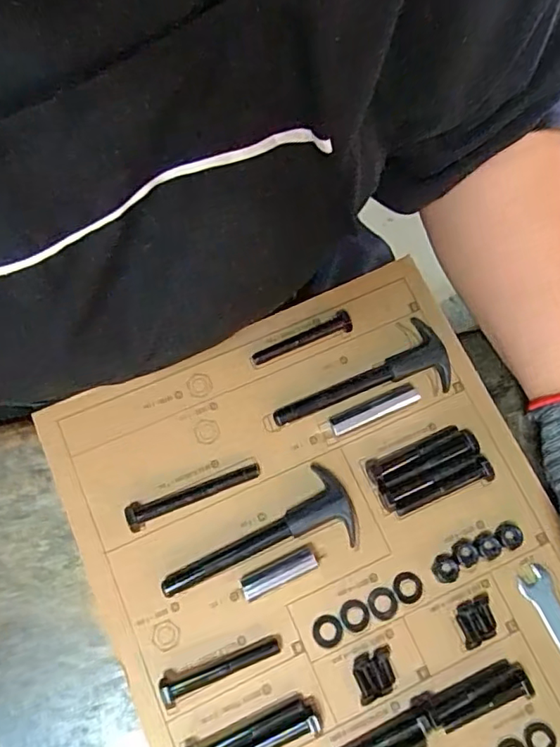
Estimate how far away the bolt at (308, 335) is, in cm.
40.7
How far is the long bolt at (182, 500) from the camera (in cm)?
37.3
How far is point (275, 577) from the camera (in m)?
0.356
